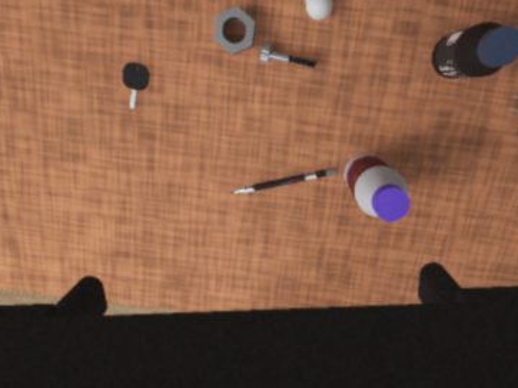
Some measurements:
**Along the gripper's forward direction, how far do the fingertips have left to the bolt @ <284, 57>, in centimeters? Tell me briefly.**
The approach-axis offset between the TCP and the bolt @ <284, 57> is 31.1cm.

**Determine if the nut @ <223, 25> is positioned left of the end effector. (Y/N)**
Y

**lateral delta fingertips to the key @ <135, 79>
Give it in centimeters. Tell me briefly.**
The sideways correction needed to align the end effector with the key @ <135, 79> is 15.1cm left.

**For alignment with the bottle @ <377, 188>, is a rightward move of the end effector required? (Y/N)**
Y

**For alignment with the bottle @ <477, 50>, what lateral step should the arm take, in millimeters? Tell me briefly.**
Lining my fingers up with the bottle @ <477, 50> takes a sideways move of 170mm right.

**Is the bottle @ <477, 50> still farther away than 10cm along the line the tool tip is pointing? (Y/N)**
Y

